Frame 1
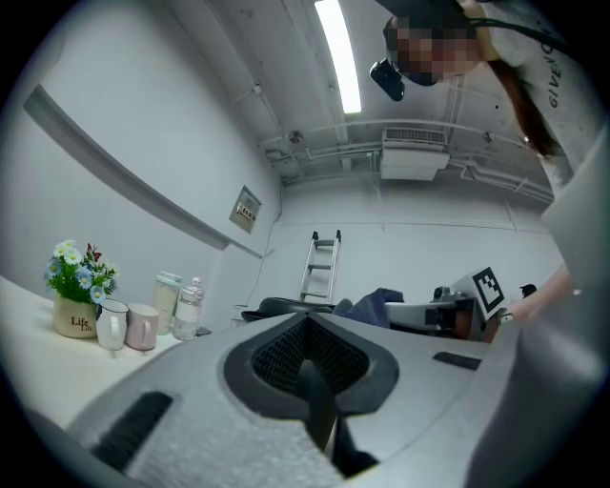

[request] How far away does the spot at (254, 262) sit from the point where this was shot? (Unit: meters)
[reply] Approx. 2.19m.
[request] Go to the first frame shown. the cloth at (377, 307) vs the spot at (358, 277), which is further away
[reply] The spot at (358, 277).
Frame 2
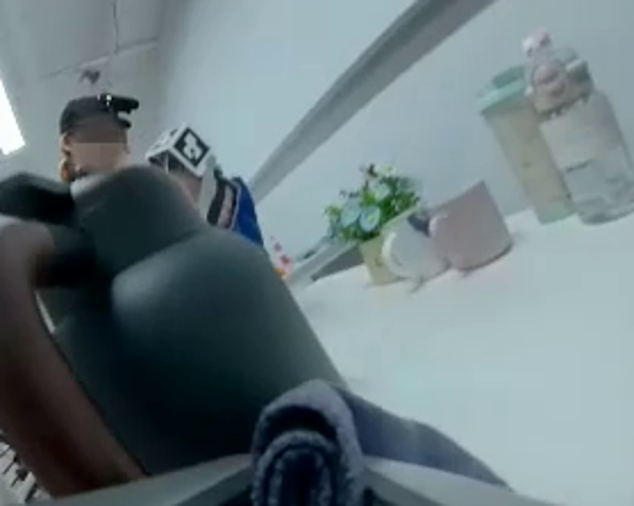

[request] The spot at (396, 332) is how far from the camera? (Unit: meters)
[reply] Approx. 0.37m.
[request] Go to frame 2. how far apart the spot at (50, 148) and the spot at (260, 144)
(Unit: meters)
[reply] Approx. 2.67m.
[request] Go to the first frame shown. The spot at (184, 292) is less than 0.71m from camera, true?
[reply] Yes.
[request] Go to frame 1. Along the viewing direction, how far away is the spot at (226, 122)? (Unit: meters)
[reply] Approx. 1.39m.
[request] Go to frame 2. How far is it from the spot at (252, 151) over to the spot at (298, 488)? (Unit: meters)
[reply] Approx. 2.68m.
